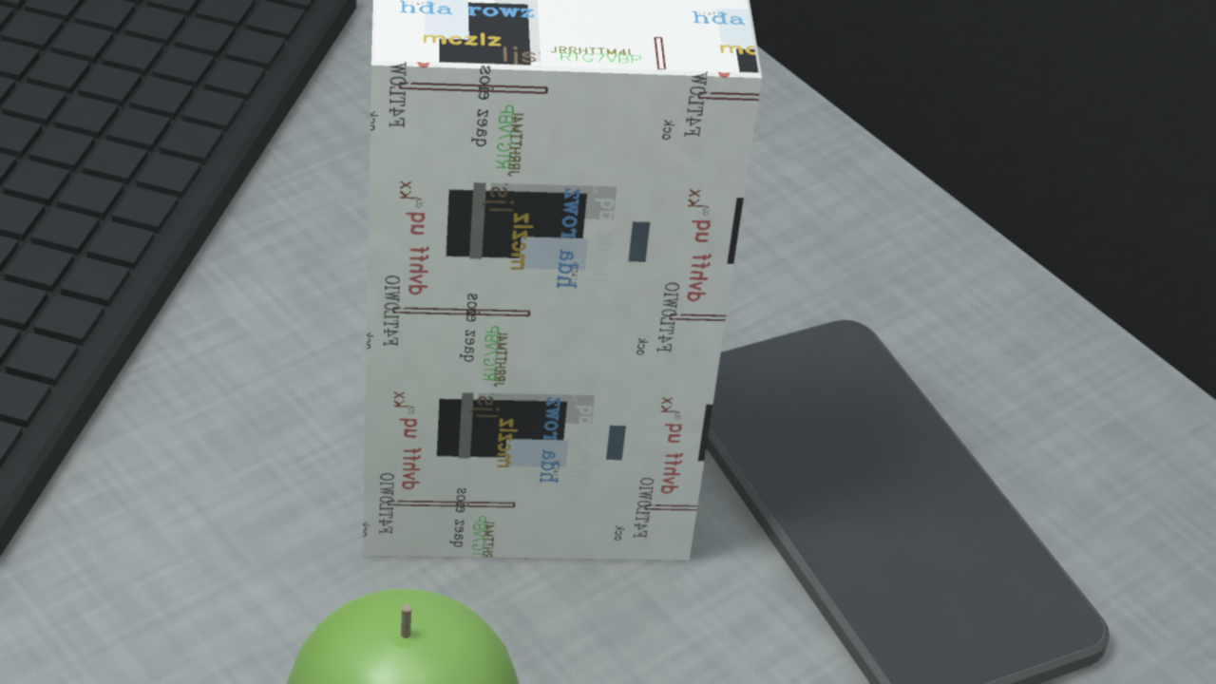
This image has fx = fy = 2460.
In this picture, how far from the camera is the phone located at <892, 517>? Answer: 73.1 cm.
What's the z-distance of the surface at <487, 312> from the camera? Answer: 65.1 cm.
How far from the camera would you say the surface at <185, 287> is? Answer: 79.4 cm.
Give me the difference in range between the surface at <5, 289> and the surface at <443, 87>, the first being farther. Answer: 16.0 cm.
